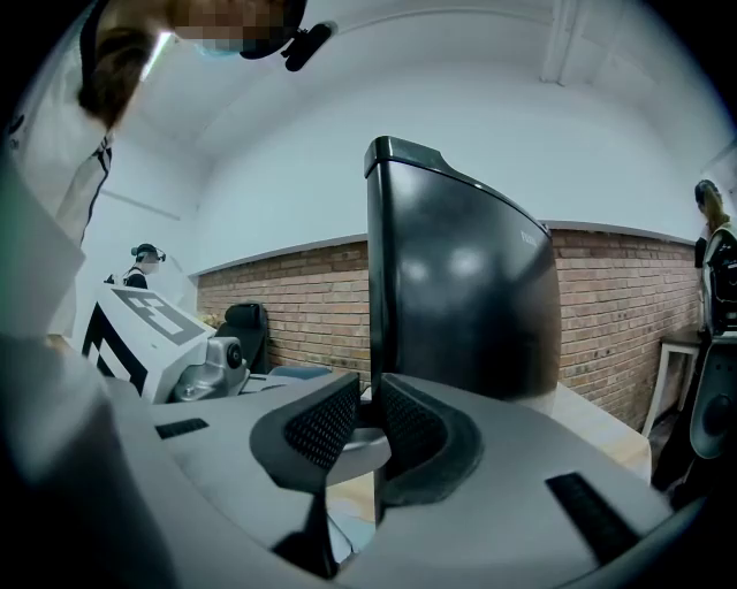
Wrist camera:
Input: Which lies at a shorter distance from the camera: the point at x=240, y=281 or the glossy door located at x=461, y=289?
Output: Between the point at x=240, y=281 and the glossy door located at x=461, y=289, the lens is nearest to the glossy door located at x=461, y=289.
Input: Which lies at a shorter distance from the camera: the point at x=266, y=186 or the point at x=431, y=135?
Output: Between the point at x=266, y=186 and the point at x=431, y=135, the lens is nearest to the point at x=431, y=135.
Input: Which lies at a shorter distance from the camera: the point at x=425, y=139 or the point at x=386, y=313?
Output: Between the point at x=425, y=139 and the point at x=386, y=313, the lens is nearest to the point at x=386, y=313.
